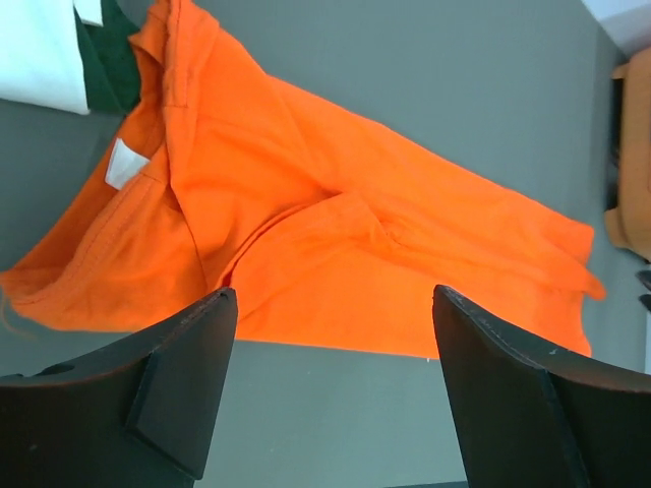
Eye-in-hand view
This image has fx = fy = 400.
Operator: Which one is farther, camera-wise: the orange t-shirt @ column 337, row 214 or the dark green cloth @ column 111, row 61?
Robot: orange t-shirt
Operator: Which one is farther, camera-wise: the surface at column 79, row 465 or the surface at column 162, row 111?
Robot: surface at column 162, row 111
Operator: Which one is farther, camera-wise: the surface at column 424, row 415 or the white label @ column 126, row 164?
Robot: surface at column 424, row 415
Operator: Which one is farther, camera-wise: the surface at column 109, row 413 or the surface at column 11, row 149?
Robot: surface at column 11, row 149
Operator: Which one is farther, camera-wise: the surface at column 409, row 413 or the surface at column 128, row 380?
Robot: surface at column 409, row 413
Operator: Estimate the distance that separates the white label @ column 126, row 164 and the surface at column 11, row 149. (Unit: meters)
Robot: 0.057
